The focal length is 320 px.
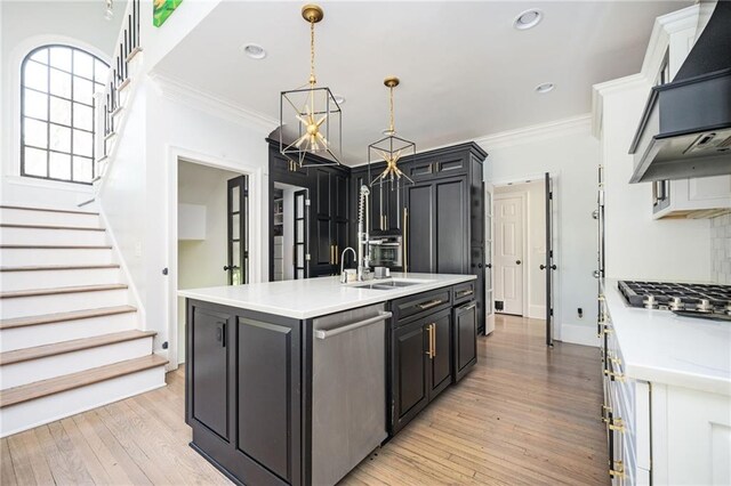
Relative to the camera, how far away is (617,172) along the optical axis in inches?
96.2

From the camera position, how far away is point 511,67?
2.77 metres

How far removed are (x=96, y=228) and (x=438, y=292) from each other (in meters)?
3.96

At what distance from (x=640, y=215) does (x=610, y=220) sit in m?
0.18

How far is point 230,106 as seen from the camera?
3520 mm

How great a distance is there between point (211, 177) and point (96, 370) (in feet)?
9.02

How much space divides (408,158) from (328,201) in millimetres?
1420

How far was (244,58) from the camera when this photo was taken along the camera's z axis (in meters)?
2.68

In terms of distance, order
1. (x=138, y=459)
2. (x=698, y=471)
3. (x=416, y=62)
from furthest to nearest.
(x=416, y=62) > (x=138, y=459) > (x=698, y=471)

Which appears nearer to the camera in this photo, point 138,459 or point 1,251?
point 138,459

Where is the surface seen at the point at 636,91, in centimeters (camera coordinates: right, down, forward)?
(205, -114, 241)

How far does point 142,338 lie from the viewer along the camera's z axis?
2.82 meters

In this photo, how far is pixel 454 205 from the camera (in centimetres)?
427

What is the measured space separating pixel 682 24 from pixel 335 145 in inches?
154

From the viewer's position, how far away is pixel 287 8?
2109mm

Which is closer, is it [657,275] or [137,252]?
[657,275]

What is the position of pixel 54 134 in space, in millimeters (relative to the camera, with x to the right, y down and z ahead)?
(-4449, -1559, 4551)

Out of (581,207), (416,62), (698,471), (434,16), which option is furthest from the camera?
(581,207)

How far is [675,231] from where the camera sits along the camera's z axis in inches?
88.4

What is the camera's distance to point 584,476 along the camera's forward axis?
1655mm

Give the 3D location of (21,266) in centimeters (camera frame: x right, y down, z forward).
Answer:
(-321, 22, 296)

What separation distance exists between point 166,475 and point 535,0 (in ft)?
11.5
